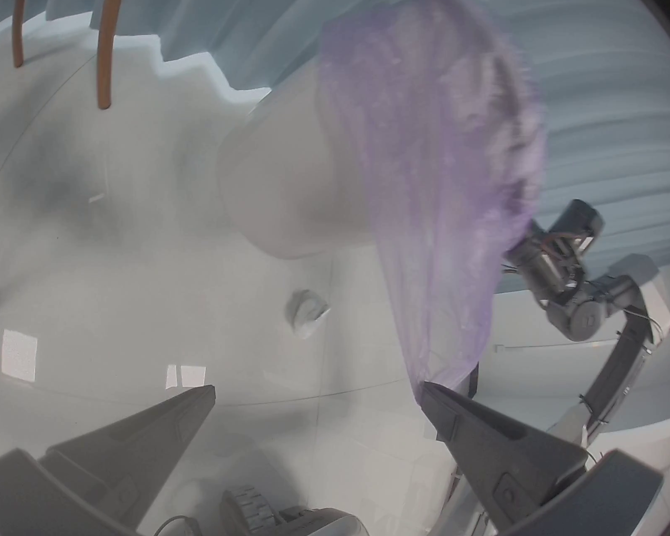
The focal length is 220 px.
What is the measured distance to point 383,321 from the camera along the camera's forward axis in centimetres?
78.3

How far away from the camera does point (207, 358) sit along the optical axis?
1.093 ft

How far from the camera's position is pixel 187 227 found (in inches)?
13.64

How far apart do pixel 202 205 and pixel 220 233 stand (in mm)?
67

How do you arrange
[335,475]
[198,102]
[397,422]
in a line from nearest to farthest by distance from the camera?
[198,102] < [335,475] < [397,422]

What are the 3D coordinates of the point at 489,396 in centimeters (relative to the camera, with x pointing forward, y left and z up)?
(170.0, -157.7, -123.6)

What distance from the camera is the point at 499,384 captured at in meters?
1.732

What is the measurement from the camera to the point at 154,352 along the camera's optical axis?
0.879 feet

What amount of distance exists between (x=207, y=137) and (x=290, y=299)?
1.390ft

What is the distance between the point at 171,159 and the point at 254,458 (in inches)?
25.62

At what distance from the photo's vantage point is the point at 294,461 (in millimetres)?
412

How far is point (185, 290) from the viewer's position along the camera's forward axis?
0.329 m

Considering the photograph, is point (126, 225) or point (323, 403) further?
point (323, 403)

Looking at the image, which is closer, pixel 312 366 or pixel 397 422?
pixel 312 366

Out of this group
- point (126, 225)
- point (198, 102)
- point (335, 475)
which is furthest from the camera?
point (335, 475)

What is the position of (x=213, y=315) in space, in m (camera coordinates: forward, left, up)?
(0.359, 0.226, -0.088)

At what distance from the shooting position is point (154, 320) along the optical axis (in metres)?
0.279

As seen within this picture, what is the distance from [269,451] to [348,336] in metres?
0.374

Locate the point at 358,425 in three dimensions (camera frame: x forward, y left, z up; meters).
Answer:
(0.603, -0.089, -0.509)

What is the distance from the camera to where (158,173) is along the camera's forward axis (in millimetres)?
313

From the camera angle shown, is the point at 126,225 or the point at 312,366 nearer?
the point at 126,225

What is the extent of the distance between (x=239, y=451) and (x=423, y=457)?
1.234 metres

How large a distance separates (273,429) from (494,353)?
2.387 metres
